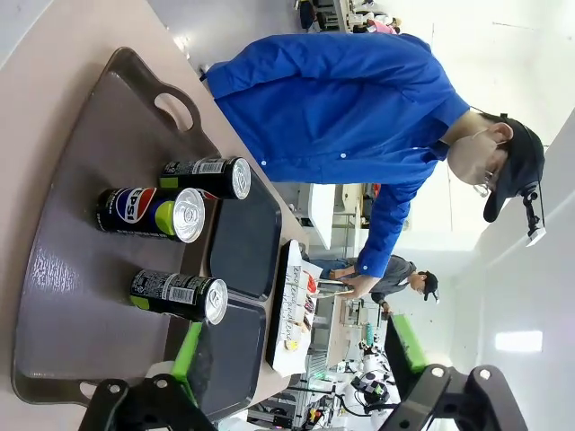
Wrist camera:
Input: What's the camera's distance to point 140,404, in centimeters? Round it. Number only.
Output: 9
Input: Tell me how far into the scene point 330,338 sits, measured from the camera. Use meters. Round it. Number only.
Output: 2.58
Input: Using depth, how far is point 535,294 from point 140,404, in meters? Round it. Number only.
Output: 3.00
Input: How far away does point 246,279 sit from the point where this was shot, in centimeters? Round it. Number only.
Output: 70
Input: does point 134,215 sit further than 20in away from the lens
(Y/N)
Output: N.
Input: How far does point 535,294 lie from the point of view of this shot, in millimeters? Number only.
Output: 2121
